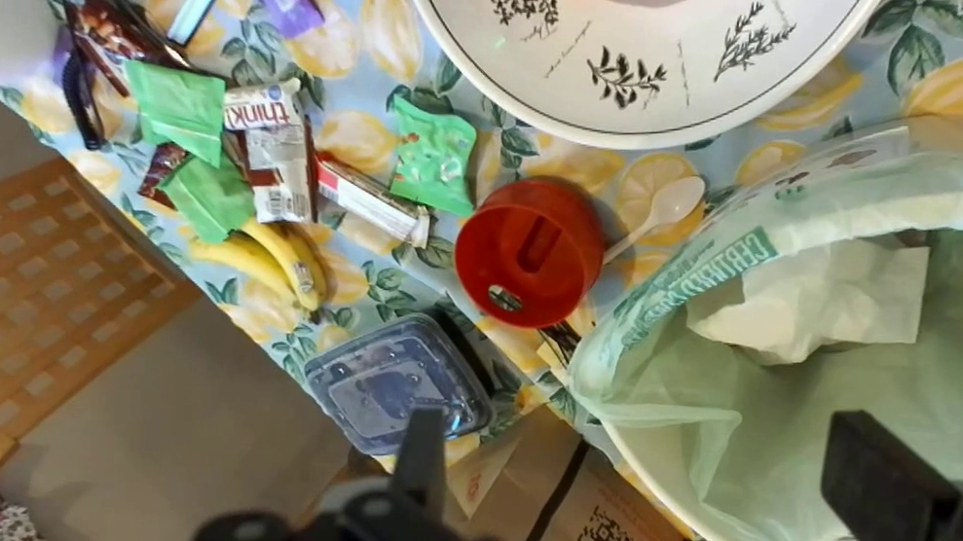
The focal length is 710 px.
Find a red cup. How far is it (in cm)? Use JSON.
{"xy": [532, 252], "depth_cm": 67.0}
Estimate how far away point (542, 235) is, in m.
0.657
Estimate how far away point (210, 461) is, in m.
1.736
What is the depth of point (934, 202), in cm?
32.9
